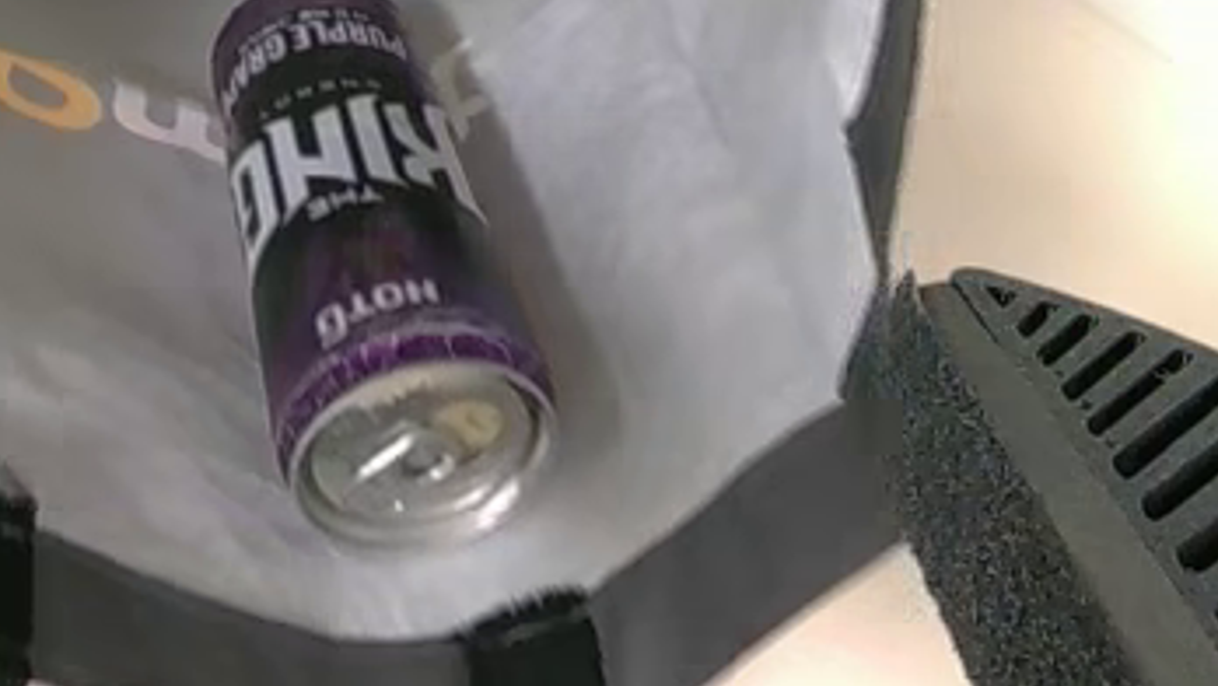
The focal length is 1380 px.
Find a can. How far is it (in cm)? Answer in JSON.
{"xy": [407, 379], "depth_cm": 26.0}
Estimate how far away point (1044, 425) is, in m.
0.09
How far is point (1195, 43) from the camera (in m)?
0.41
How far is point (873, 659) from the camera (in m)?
0.33
